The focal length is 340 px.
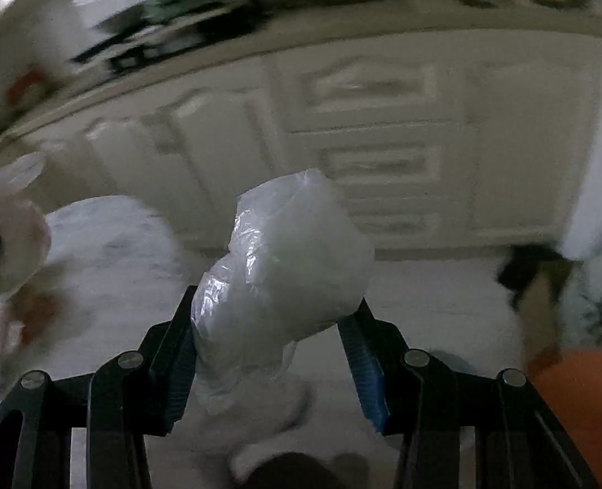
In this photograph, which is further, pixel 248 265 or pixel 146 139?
pixel 146 139

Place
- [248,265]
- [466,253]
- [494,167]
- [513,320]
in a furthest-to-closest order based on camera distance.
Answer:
1. [466,253]
2. [513,320]
3. [494,167]
4. [248,265]

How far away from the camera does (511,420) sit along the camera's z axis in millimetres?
59

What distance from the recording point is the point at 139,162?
3.300 feet

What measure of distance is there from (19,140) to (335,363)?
1504mm

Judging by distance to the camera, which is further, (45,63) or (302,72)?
(45,63)

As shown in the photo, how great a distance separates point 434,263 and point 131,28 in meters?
1.262

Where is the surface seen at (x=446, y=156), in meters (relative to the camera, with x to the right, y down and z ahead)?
(0.368, -0.208, 0.781)

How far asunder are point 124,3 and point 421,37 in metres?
1.286

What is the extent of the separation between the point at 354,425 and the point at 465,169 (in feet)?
2.392

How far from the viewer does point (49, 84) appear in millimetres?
1415

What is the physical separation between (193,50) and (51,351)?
2.441 ft

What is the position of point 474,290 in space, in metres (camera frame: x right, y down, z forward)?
(0.561, 0.159, 1.004)

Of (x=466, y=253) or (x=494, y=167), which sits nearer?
(x=494, y=167)

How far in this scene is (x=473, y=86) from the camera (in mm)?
622

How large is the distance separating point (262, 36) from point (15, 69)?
180.9cm

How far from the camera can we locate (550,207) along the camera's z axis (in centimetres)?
81.5

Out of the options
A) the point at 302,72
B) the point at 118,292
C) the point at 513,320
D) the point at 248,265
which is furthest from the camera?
the point at 513,320

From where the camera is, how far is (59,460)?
4.9 cm

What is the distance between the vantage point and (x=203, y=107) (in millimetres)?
803

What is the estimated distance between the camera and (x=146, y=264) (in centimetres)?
36.1

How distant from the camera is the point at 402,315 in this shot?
3.359 feet

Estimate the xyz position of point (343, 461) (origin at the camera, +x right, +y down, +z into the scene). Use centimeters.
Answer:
(12.2, 57.3, 76.5)
